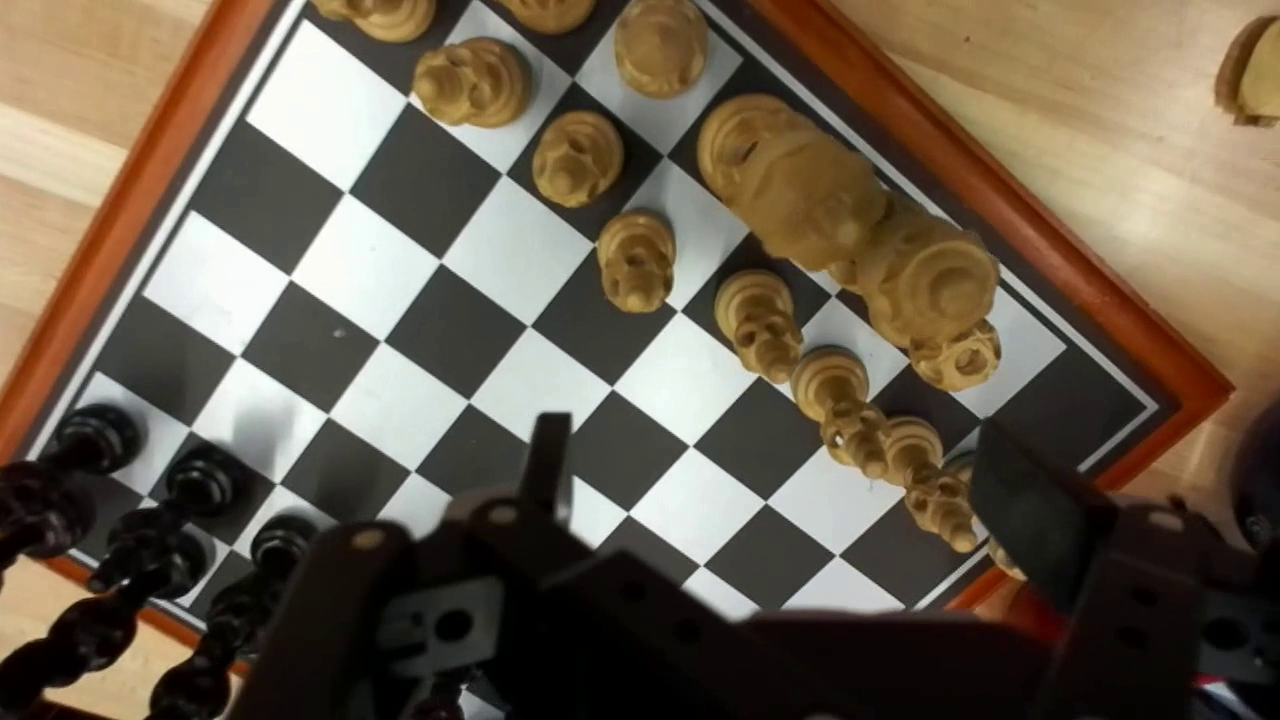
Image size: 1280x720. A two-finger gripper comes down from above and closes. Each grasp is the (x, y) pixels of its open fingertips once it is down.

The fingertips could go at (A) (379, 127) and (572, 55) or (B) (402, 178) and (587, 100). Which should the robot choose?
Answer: A

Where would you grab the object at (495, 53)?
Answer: [[481, 160], [484, 5]]

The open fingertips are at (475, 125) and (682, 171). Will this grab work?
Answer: No

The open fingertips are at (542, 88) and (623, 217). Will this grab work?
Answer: Yes

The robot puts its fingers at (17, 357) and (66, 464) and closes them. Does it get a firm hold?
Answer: No

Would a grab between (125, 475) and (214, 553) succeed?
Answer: Yes

